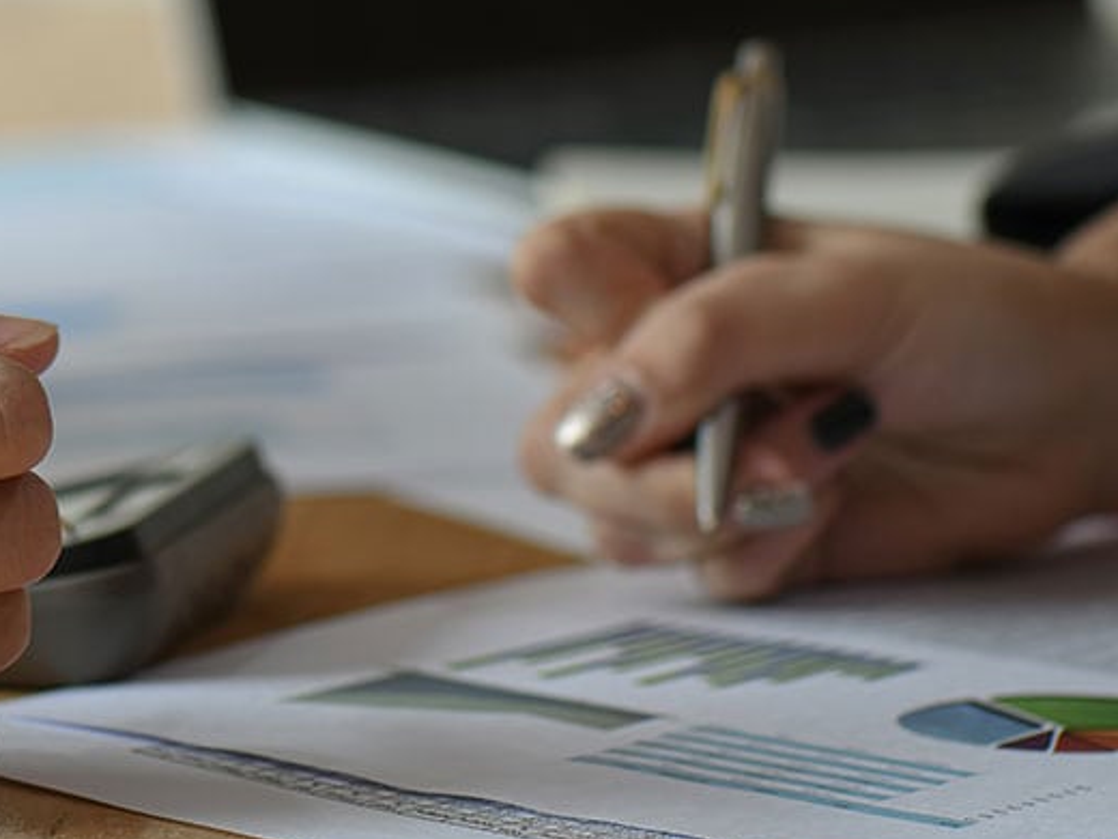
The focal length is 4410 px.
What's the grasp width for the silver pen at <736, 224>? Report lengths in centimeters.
1.1 cm
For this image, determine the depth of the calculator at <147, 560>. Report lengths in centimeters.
76.0 cm
